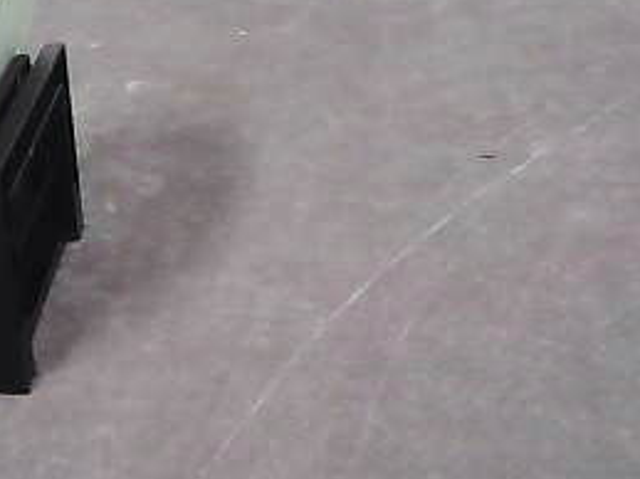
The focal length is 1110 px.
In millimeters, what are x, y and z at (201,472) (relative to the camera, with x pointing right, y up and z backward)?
(-34, -68, -320)

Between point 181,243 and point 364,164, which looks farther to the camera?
point 364,164

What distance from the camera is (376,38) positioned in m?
0.644

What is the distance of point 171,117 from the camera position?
55.0 centimetres

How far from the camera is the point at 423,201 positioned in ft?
1.556

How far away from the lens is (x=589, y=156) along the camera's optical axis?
20.14 inches

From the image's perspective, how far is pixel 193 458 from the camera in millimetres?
326

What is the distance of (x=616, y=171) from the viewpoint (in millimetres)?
499

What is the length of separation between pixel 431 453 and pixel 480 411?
0.027 m

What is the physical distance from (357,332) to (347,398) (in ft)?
0.125

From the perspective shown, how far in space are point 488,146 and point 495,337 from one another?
15.4cm

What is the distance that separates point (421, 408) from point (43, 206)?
14.7cm

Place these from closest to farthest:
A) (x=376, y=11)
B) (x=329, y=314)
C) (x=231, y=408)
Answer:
(x=231, y=408) < (x=329, y=314) < (x=376, y=11)

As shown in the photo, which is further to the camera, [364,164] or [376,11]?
[376,11]

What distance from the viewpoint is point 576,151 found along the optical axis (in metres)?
0.517

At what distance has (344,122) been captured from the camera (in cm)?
54.4

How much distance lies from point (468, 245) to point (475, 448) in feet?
0.399

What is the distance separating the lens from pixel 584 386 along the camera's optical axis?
36.4 cm

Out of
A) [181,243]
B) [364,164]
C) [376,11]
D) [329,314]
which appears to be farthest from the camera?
[376,11]

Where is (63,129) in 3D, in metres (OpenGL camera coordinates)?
(-0.096, 0.042, -0.415)

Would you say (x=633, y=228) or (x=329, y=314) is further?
(x=633, y=228)

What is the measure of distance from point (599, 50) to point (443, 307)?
0.899 feet

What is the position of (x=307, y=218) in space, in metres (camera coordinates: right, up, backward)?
(-0.005, 0.009, -0.460)
